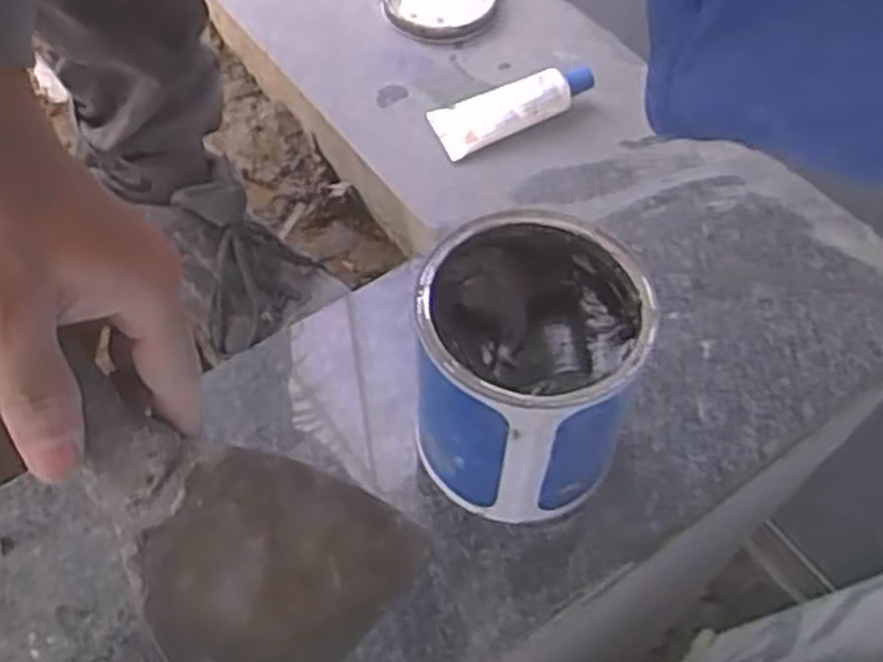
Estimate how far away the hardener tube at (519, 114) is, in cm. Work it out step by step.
Opposite edges: (436, 137), (593, 79)
True span ≈ 11.3 cm
Apparent span = √((593 − 436)² + (137 − 79)²) = 167 px
Focal length ≈ 890 px
Depth = focal length × true span ÷ apparent span = 890 × 11.3 ÷ 167 = 60.2 cm
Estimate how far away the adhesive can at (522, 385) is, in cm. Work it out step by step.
Opposite edges: (536, 210), (536, 523)
True span ≈ 15.0 cm
Apparent span = 523 − 210 = 313 px
Depth = focal length × true span ÷ apparent span = 890 × 15.0 ÷ 313 = 42.7 cm
